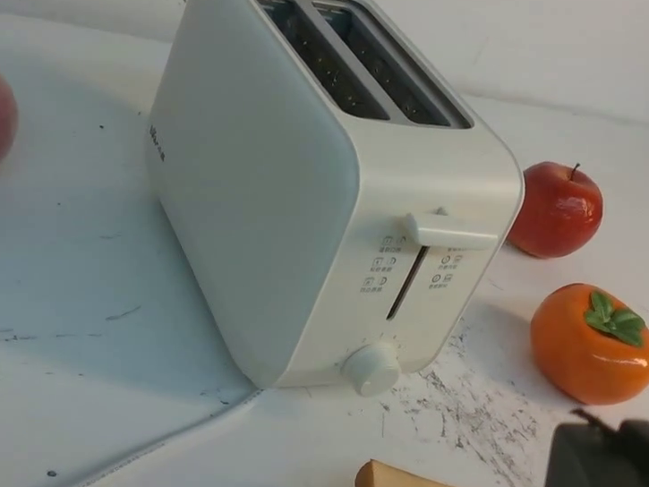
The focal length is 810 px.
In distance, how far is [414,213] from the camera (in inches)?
15.14

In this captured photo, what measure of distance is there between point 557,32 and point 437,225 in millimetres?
653

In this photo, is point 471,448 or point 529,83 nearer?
point 471,448

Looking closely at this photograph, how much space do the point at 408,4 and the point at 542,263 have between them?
0.320 m

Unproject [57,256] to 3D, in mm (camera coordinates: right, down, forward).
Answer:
(-161, 8, 483)

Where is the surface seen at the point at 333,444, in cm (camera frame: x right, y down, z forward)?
(0.5, 11.4, 45.4)

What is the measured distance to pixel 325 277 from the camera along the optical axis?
1.273 feet

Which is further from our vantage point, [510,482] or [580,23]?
[580,23]

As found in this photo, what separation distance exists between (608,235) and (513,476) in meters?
0.384

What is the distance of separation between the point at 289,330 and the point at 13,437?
0.142 meters

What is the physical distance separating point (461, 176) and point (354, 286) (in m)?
0.075

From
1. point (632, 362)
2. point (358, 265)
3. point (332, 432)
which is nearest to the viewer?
point (358, 265)

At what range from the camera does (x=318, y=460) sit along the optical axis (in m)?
0.440

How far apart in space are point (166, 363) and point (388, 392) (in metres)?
0.142

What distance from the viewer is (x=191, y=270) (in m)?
0.521

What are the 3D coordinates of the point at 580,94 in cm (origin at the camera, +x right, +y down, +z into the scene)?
(31.9, -18.6, 103.8)

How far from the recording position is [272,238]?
413 millimetres

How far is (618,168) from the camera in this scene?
3.145 feet

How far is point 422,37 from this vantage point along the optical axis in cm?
89.2

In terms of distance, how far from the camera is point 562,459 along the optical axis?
10.9 centimetres

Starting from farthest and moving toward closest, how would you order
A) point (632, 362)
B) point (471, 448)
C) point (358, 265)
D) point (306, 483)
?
1. point (632, 362)
2. point (471, 448)
3. point (306, 483)
4. point (358, 265)

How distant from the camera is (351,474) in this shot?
0.441 meters

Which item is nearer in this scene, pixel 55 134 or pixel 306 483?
pixel 306 483
